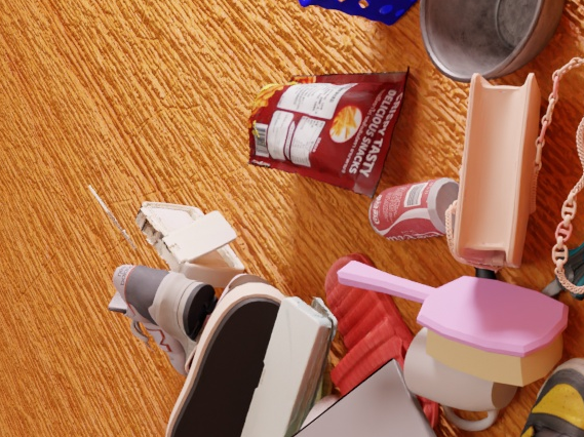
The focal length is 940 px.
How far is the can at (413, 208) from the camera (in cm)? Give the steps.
Edge pixels: (369, 207), (457, 197)
Actual span ≈ 8.7 cm
Span in pixels = √((457 − 369)² + (207 − 197)²) = 89 px
Distance from the camera = focal length × actual span / span in pixels = 940 × 8.7 / 89 = 91.9 cm
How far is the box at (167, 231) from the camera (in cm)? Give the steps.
Edge pixels: (89, 187), (236, 238)
Actual span ≈ 19.4 cm
Span in pixels = √((236 − 89)² + (238 − 187)²) = 156 px
Distance from the camera = focal length × actual span / span in pixels = 940 × 19.4 / 156 = 116.9 cm
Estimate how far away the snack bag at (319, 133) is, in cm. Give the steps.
Edge pixels: (249, 131), (394, 131)
Actual span ≈ 15.5 cm
Span in pixels = 394 − 249 = 145 px
Distance from the camera = focal length × actual span / span in pixels = 940 × 15.5 / 145 = 100.5 cm
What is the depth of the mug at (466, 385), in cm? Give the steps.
Edge pixels: (405, 355), (498, 415)
Actual span ≈ 10.3 cm
Span in pixels = √((498 − 405)² + (415 − 355)²) = 111 px
Distance from the camera = focal length × actual span / span in pixels = 940 × 10.3 / 111 = 87.2 cm
